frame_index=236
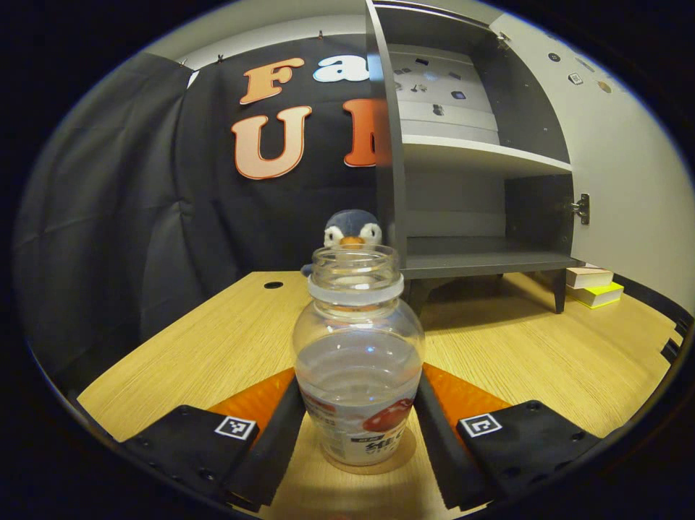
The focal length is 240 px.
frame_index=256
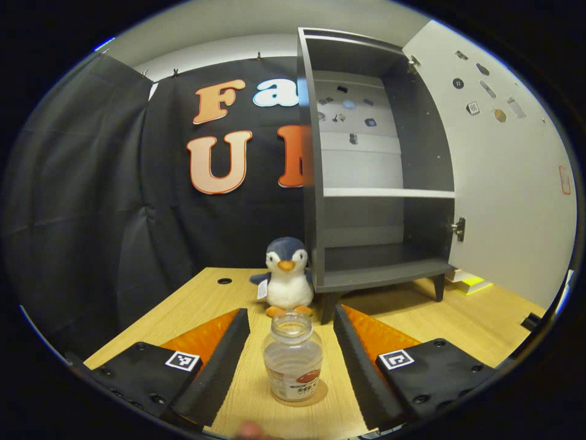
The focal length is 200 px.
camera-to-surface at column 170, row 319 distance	0.378 m
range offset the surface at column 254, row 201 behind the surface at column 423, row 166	0.296 m
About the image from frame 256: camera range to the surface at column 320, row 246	0.357 m
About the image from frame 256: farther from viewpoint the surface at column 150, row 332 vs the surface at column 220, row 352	the surface at column 150, row 332
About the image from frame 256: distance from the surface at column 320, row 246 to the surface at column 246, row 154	0.605 m
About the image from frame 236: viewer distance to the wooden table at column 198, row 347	0.321 m
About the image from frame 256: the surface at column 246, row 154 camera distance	0.766 m
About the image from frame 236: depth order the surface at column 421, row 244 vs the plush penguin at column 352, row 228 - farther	the surface at column 421, row 244
